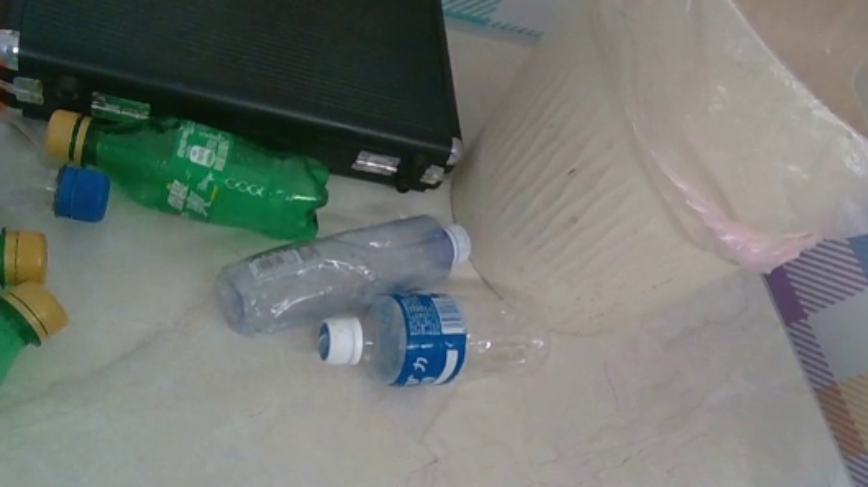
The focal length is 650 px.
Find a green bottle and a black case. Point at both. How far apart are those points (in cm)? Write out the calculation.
Green bottle: pixel (181, 168), depth ≈ 38.6 cm
Black case: pixel (214, 12), depth ≈ 43.5 cm
Difference in the image plane ≈ 11.6 cm
Depth difference = 43.5 - 38.6 = 4.9 cm
Distance = sqrt(difference in the image plane^2 + depth difference^2) = sqrt(11.6^2 + 4.9^2) = 12.6 cm
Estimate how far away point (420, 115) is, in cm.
49.6
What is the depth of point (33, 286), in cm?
33.1
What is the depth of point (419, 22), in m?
0.540
